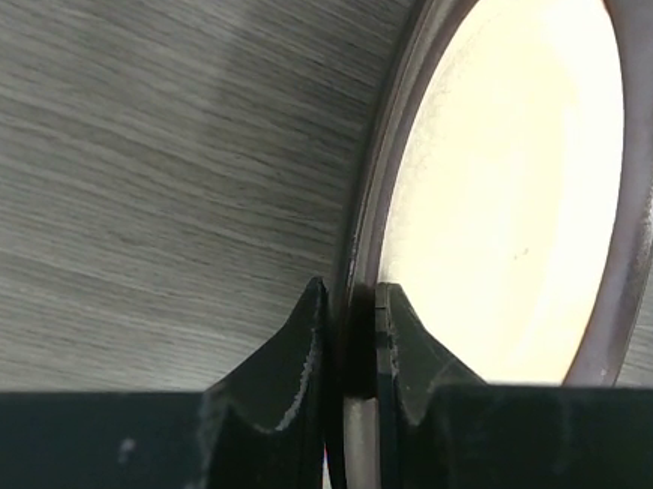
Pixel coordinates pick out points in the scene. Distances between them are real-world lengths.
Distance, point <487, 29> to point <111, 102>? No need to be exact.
12 centimeters

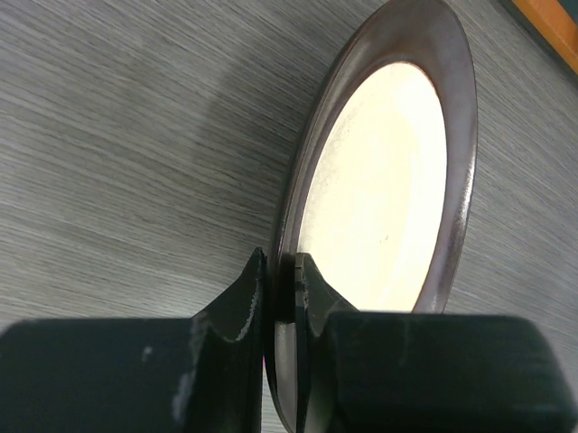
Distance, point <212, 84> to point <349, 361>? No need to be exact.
18 centimeters

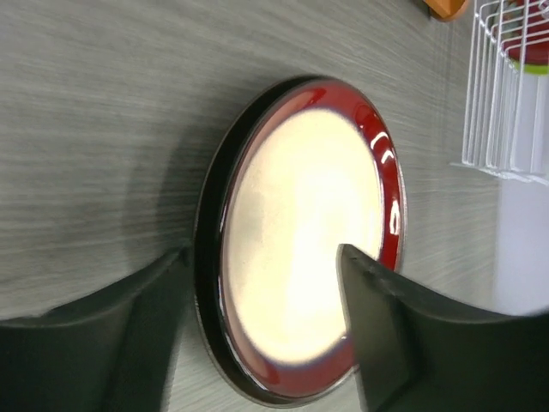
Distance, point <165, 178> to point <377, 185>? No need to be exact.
17 centimeters

